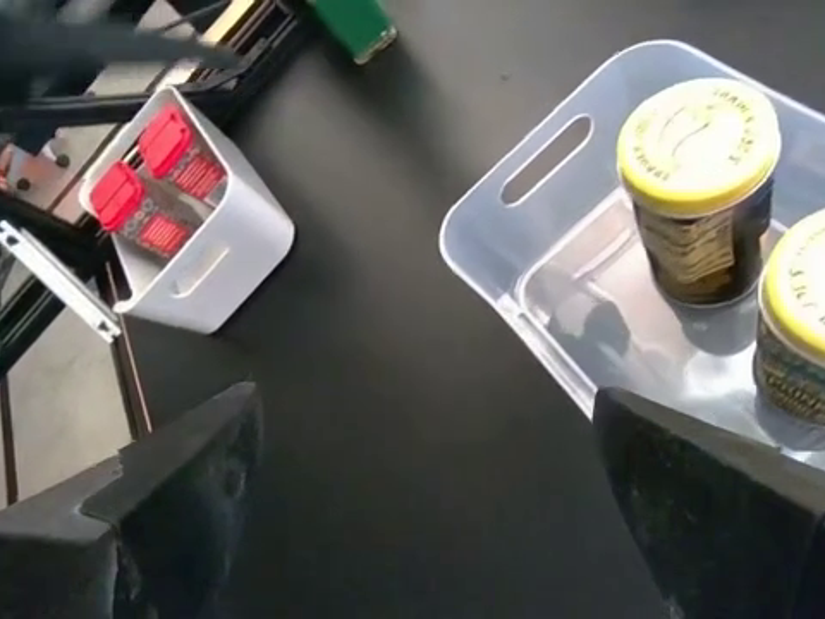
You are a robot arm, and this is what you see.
(1) How far ahead of the fingertips is the white bin at (226, 258), measured along the gripper's pointing direction? Use metres.
Solution: 0.288 m
(2) Relative to my fingertips, how far to the side is the white bin at (226, 258)? Use metres.
Solution: 0.119 m left
